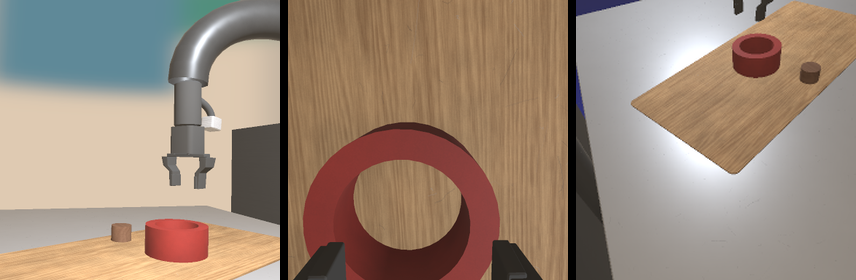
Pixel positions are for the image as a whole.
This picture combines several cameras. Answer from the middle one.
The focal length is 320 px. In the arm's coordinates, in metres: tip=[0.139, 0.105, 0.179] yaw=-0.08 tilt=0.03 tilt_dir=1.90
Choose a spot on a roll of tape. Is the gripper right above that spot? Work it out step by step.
Roll of tape: at (382, 259)
Where the gripper would land: (423, 182)
Error right in the image ≈ -0.026 m
Error up in the image ≈ -0.046 m
Image right, in the arm's axes = (cos(yaw), sin(yaw)) = (cos(-0.08), sin(-0.08)) = (0.997, -0.080)
Image up, in the arm's axes = (-sin(yaw), cos(yaw)) = (0.080, 0.997)
Move = error right × image right + error up × image up = -0.026 × (0.997, -0.080) + (-0.046) × (0.080, 0.997) = (-0.030, -0.044) m
New position = tip + move = (0.139, 0.105) + (-0.030, -0.044) = (0.109, 0.061) m
Distance to move = √((-0.030)² + (-0.044)²) = 0.053 m
Lined up (within 0.02 m)? 0.053 ≥ 0.02, so no
